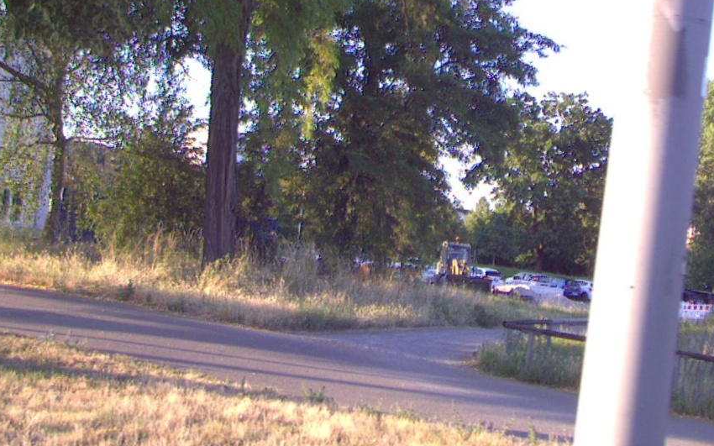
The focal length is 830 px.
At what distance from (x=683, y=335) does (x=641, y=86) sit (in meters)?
0.87

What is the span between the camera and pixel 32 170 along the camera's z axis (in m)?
24.5

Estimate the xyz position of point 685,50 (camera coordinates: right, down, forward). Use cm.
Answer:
(115, -58, 287)

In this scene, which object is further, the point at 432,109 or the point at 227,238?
the point at 432,109

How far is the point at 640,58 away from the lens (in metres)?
2.95

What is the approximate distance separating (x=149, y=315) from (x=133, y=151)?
11387 millimetres

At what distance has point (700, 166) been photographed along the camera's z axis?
286 cm

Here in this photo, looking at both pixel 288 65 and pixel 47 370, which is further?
pixel 288 65

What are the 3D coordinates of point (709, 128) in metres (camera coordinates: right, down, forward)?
(1.26, -0.32, 2.93)

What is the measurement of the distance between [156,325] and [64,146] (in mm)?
14340

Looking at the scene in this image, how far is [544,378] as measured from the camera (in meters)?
11.1

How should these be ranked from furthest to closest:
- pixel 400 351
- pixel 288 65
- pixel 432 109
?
pixel 432 109, pixel 400 351, pixel 288 65

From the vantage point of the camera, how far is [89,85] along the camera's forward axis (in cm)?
2377

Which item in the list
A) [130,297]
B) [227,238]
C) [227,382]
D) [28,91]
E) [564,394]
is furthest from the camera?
[28,91]

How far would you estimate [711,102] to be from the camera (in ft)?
9.55

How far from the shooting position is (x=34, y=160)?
2642 cm

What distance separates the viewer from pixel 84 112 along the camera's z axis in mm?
21733

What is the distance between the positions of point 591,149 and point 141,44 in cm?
6653

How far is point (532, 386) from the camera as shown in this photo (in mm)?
11090

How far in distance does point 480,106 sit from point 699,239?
2414 centimetres

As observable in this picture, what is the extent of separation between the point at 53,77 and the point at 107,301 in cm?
972

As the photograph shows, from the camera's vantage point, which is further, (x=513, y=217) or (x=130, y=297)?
(x=513, y=217)

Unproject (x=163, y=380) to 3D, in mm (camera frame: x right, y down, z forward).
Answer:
(-1924, 1511, 8274)
